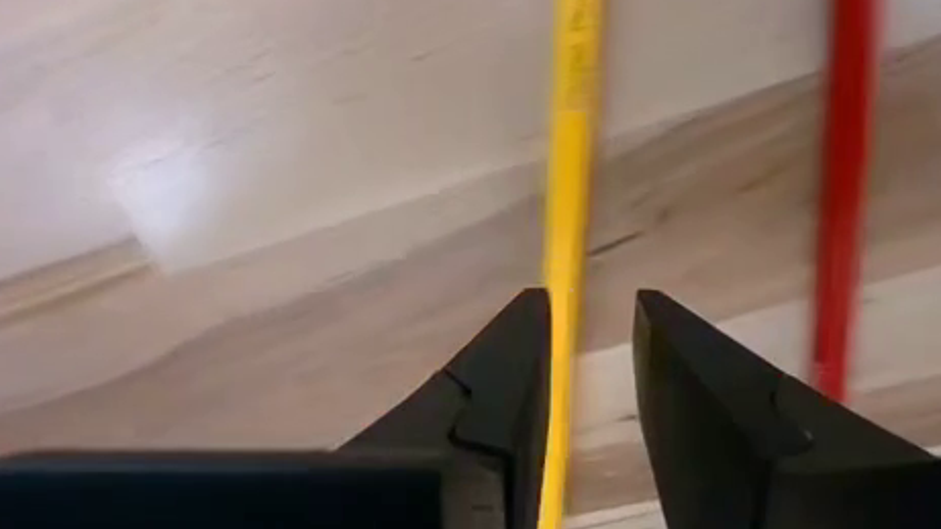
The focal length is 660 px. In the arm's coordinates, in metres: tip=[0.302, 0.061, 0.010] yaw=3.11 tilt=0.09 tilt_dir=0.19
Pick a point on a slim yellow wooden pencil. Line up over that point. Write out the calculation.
Slim yellow wooden pencil: at (578, 101)
Where the gripper would land: (602, 260)
Offset right in the picture ≈ -0.005 m
Offset up in the picture ≈ 0.032 m
Picture right, in the arm's axes = (cos(yaw), sin(yaw)) = (cos(3.11), sin(3.11)) = (-1.000, 0.032)
Picture up, in the arm's axes = (-sin(yaw), cos(yaw)) = (-0.032, -1.000)
Move = offset right × picture right + offset up × picture up = -0.005 × (-1.000, 0.032) + 0.032 × (-0.032, -1.000) = (0.004, -0.032) m
Goal = tip + move = (0.302, 0.061) + (0.004, -0.032) = (0.306, 0.029) m
Length of the move = √(0.004² + (-0.032)²) = 0.032 m
Lined up already (within 0.02 m)? 0.032 ≥ 0.02, so no
